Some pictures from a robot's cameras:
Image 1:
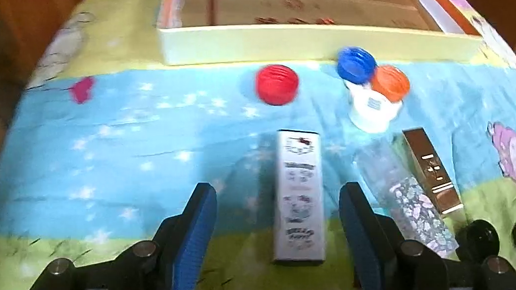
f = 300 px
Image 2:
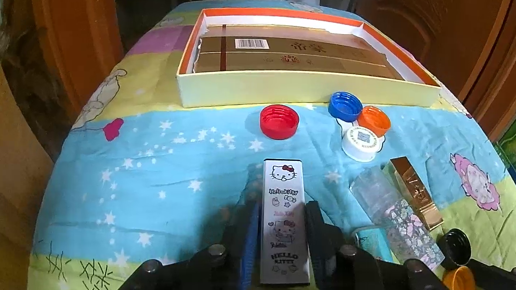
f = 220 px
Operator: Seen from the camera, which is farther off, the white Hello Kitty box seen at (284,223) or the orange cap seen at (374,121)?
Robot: The orange cap.
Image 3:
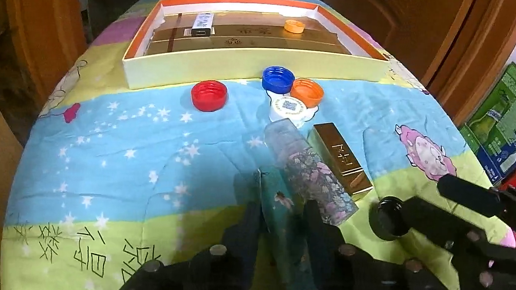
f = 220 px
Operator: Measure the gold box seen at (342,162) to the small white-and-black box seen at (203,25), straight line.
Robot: 23.9 cm.
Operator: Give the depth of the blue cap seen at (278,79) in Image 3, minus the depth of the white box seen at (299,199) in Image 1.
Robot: 4.9 cm.
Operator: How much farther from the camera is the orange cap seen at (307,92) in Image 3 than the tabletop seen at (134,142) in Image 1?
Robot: 2.9 cm.
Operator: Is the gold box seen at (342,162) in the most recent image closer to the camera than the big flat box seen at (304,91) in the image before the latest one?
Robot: Yes.
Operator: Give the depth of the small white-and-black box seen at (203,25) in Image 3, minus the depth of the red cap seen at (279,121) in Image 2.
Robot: 6.6 cm.
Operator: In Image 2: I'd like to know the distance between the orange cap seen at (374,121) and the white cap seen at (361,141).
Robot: 4.2 cm.
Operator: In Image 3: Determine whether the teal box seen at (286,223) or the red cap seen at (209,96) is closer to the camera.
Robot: The teal box.
